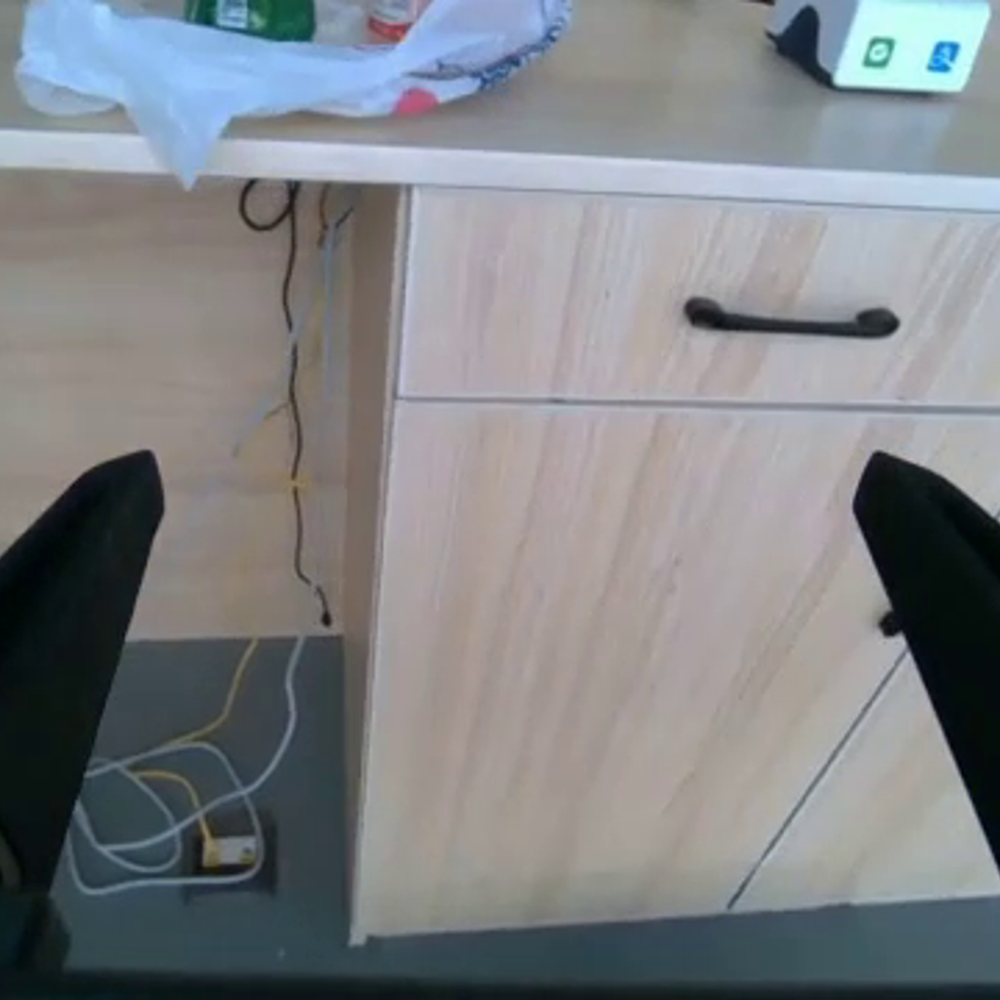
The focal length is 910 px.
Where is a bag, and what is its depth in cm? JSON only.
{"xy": [193, 79], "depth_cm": 37.5}
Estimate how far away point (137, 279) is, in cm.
92.3
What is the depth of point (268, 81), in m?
0.388
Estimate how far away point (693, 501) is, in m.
0.609
